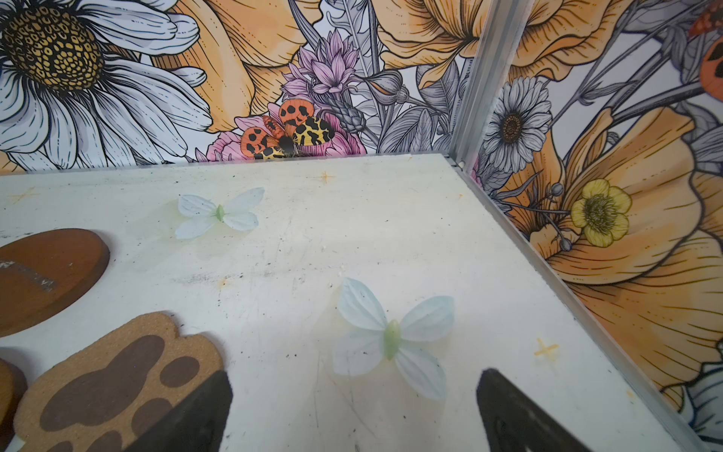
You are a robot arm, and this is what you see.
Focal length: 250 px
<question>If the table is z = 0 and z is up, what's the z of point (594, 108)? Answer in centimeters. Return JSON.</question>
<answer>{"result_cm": 11.5}</answer>
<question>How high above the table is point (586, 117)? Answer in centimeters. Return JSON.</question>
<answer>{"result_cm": 10.6}</answer>
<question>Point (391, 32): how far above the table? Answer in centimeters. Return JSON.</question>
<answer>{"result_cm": 15.0}</answer>
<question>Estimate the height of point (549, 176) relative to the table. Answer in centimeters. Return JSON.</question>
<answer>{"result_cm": 3.8}</answer>
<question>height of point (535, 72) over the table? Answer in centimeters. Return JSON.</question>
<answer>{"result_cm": 12.5}</answer>
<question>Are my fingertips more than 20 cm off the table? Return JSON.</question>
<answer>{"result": false}</answer>
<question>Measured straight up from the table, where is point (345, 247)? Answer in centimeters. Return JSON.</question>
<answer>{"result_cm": 0.0}</answer>
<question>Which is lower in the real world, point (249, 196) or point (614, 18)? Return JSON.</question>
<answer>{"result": "point (249, 196)"}</answer>
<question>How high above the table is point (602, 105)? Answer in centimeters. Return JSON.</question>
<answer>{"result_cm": 12.0}</answer>
